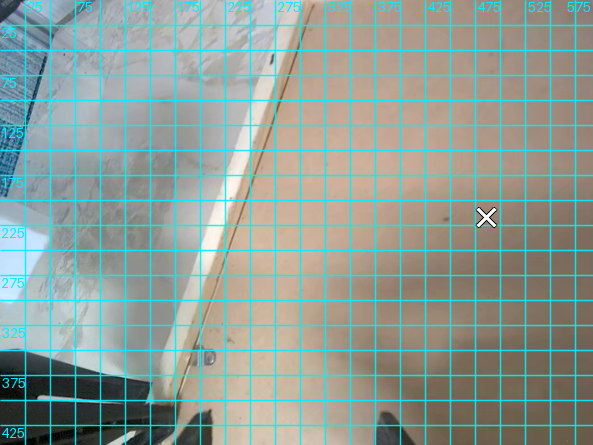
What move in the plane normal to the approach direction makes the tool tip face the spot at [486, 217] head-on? 2.9 inches to the right and 1.7 inches up
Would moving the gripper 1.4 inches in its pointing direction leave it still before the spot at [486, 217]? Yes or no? Yes
